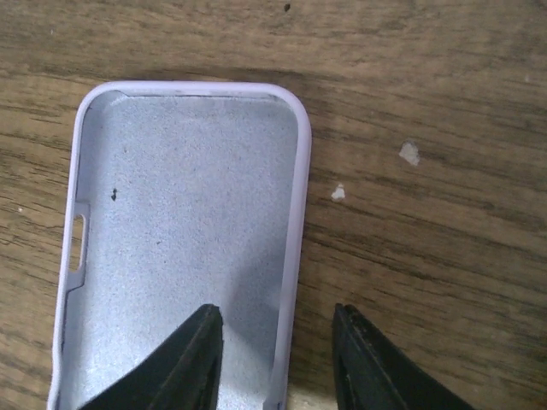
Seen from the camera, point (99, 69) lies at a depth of 0.121 m.
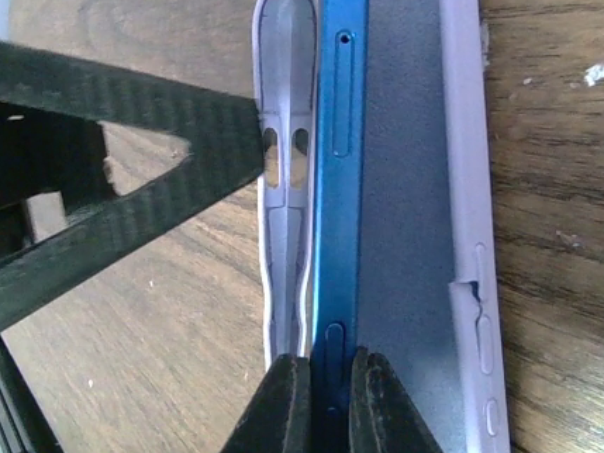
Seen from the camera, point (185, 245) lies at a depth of 0.233 m.
